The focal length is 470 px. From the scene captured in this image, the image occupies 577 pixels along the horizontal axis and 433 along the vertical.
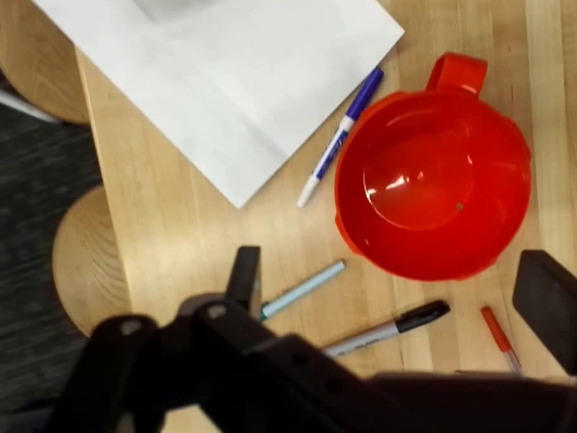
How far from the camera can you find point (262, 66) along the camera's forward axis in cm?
41.8

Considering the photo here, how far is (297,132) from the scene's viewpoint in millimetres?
423

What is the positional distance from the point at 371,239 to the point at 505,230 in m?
0.101

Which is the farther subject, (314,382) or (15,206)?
(15,206)

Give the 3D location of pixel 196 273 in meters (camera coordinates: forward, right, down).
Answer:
(0.462, -0.090, 0.055)

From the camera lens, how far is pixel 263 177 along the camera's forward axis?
1.427 feet

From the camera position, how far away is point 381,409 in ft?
0.242

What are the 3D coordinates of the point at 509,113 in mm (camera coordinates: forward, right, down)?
(394, 189, -88)

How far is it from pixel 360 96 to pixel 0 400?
182.3cm

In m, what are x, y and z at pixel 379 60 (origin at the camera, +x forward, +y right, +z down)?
(0.400, 0.078, -0.134)

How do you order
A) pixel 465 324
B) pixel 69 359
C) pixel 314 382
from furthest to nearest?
pixel 69 359
pixel 465 324
pixel 314 382

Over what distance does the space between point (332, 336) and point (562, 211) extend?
0.775 ft

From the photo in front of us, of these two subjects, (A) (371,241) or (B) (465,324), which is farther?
(B) (465,324)

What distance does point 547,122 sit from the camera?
1.281ft

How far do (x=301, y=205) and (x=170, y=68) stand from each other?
17.4 centimetres

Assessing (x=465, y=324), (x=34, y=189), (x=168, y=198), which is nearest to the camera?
(x=465, y=324)

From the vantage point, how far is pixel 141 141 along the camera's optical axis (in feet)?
1.480

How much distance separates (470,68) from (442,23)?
0.087 metres

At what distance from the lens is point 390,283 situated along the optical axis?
16.98 inches

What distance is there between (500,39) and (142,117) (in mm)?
325

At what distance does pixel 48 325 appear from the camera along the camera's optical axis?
159.2 centimetres

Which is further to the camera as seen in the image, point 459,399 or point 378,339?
point 378,339

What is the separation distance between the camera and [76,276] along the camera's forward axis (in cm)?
82.5
